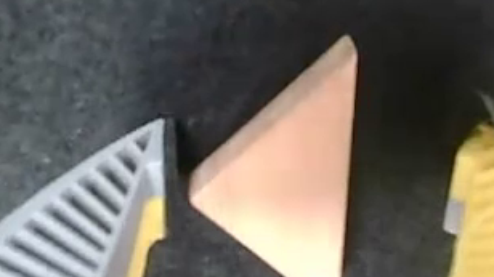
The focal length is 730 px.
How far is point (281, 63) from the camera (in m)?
0.107
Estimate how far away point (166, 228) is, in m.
0.116
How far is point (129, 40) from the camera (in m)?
0.102
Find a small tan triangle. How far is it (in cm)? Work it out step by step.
Location: (291, 170)
Endpoints: (199, 165), (348, 175)
Span in pixels = √((348 - 199)² + (175 - 165)²) = 149 px
Actual span ≈ 2.3 cm
Distance = focal length × actual span / span in pixels = 730 × 2.3 / 149 = 11.3 cm
